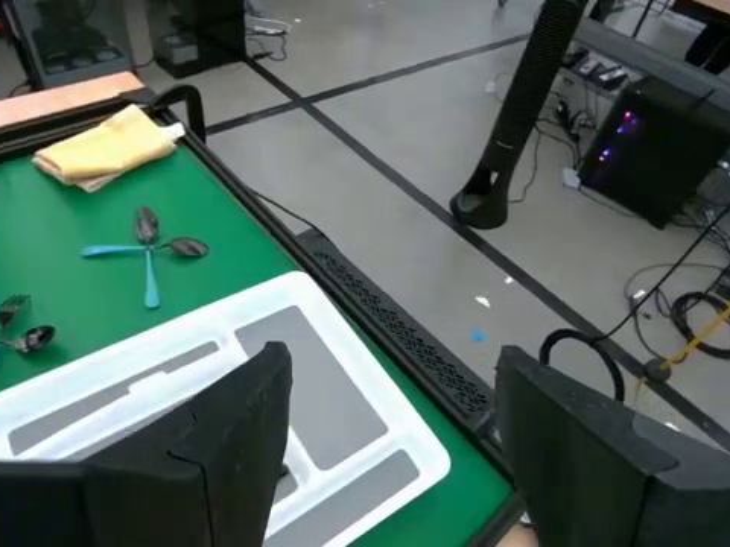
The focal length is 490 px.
Can you tell how far pixel (19, 166) is from the camera in cm?
76 cm
Determine the distance from pixel (245, 163) to pixel (714, 417). Report lengths in cm.
207 cm
Estimate the camera's range to pixel (452, 286). Report lengths in cm.
191 cm
Depth estimate for pixel (714, 417), please. Report lengths in cm.
168 cm
Tell me how far into the scene pixel (590, 271) sits, measured from the camera. Report lengths in cm.
207 cm
How much distance separates the camera from pixel (245, 163) in cm?
225 cm
In this picture, how far from the camera is pixel (206, 79) in cm?
270 cm
Estimate depth: pixel (566, 269). Report lengths in cm.
205 cm
